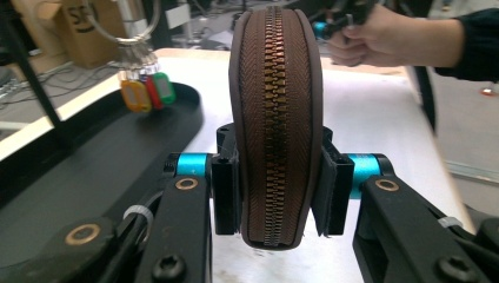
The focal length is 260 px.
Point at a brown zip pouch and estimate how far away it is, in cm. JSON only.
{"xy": [274, 67], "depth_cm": 7.4}
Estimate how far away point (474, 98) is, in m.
1.643
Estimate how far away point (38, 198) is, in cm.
25.6
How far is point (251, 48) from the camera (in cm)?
7.6
